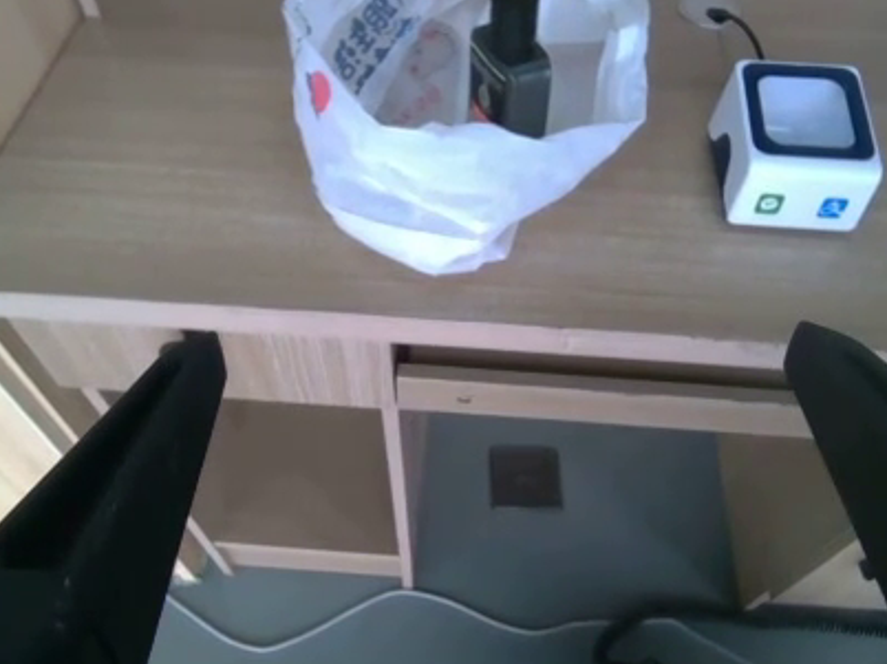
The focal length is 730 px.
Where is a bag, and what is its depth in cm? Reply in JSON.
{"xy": [435, 153], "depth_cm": 44.4}
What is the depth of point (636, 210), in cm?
54.2
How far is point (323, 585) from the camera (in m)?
1.099
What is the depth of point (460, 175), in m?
0.456
